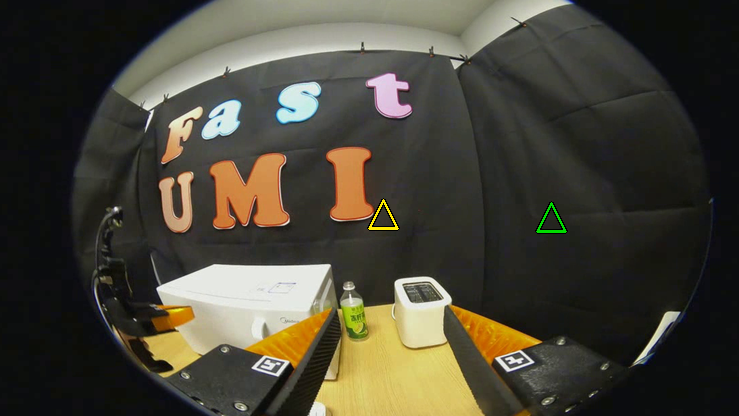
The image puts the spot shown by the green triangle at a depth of 527 mm.
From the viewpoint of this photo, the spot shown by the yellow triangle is 805 mm away.
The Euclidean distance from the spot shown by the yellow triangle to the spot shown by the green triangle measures 616 mm.
